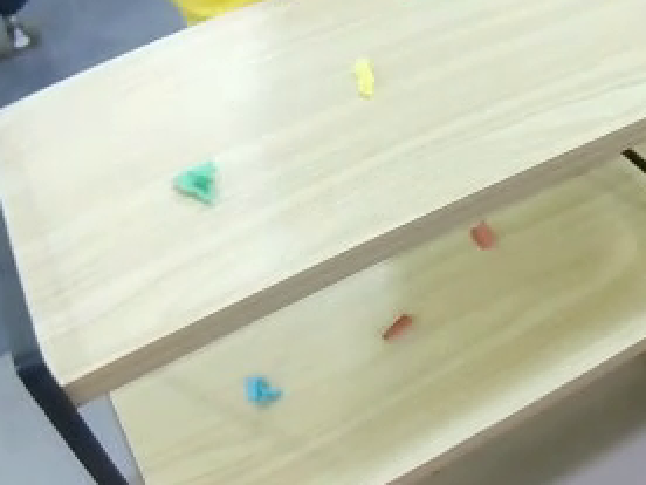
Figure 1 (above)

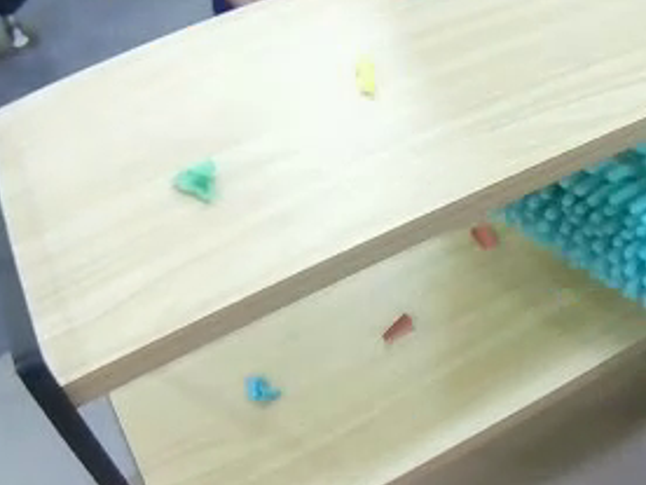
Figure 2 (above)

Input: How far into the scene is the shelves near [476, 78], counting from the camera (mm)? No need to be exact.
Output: 381 millimeters
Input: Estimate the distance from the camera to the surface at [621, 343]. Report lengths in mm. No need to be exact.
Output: 484 millimeters
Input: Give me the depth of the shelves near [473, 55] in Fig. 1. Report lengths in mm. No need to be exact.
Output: 396 millimeters
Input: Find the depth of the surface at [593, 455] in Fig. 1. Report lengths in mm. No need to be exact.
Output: 606 millimeters
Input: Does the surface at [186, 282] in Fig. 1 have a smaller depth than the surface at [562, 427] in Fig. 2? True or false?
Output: true
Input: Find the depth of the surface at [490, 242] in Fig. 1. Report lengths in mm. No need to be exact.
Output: 561 millimeters
